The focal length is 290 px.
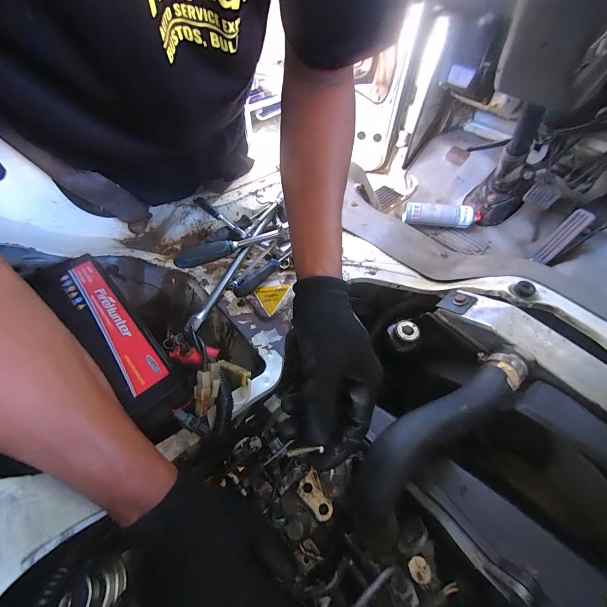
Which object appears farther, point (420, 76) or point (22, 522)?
point (420, 76)

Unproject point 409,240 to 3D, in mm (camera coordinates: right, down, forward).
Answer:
(215, -127, 591)

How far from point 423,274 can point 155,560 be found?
1.738ft

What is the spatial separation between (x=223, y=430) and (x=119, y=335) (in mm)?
187

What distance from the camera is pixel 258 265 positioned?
21.86 inches

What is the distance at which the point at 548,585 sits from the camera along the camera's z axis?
0.237 m

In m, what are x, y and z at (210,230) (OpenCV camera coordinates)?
(-0.192, -0.150, 0.599)

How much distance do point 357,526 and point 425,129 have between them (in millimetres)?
1180

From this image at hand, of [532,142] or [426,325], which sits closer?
[426,325]

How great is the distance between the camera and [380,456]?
1.091 feet

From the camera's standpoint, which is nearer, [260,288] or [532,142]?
[260,288]

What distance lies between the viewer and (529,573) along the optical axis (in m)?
0.235

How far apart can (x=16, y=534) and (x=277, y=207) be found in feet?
1.826

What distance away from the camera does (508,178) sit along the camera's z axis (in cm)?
80.6

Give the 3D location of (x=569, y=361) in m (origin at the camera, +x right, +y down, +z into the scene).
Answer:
(0.338, 0.074, 0.370)

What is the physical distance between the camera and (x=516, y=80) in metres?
0.532

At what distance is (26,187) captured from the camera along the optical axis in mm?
416

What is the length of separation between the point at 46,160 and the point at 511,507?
2.204 feet

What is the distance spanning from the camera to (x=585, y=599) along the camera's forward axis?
23.3 cm

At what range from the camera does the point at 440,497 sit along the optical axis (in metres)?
0.298

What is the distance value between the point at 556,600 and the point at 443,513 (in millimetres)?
89

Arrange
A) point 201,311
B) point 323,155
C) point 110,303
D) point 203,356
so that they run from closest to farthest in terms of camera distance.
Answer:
point 323,155, point 203,356, point 110,303, point 201,311

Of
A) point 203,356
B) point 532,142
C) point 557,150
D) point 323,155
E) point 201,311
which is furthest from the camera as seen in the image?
point 557,150
